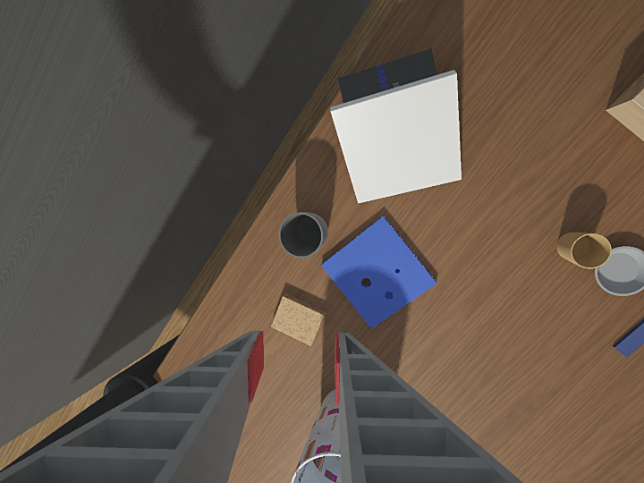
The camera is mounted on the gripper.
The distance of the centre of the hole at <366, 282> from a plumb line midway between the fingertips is 4.6 centimeters.
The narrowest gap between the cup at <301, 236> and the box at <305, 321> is 6.8 centimeters.
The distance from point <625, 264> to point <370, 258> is 26.2 centimeters.
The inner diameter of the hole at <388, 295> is 1.0 centimeters.
